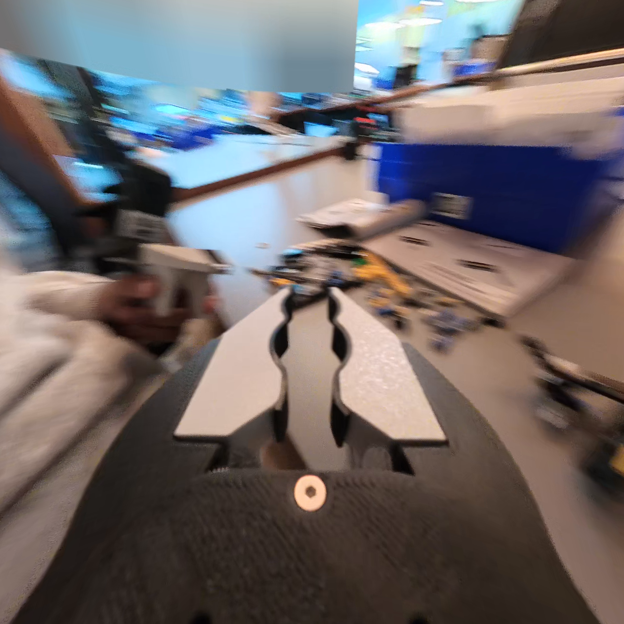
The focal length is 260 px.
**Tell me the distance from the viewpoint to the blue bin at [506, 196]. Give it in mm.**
290mm.

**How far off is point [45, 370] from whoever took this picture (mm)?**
178mm.

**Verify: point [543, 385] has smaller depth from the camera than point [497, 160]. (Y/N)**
Y.

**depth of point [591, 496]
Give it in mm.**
130mm.

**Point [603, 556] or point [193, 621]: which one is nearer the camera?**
Point [193, 621].

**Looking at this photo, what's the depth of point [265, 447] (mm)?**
177mm.

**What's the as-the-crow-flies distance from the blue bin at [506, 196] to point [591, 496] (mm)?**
283mm.

